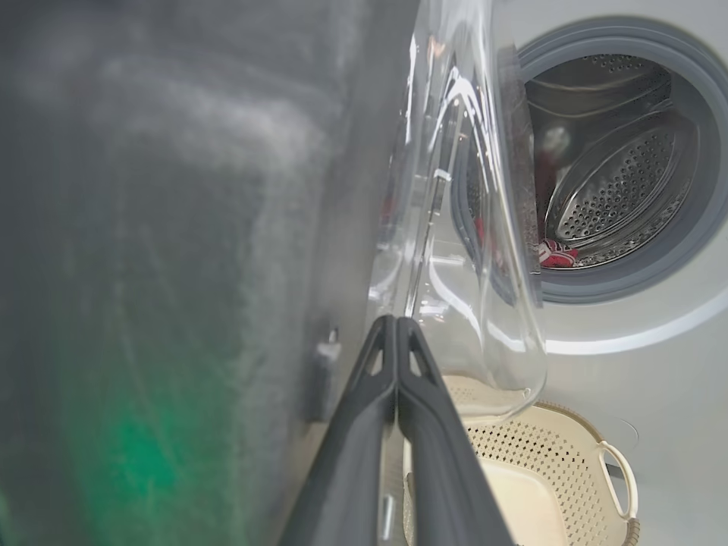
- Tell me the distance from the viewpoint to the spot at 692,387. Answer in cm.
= 43.5
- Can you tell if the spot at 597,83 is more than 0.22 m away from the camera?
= yes
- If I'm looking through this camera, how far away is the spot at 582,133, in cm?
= 60.5
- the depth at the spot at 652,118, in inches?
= 20.1
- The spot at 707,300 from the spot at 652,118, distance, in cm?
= 29.5
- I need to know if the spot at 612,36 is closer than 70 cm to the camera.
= yes
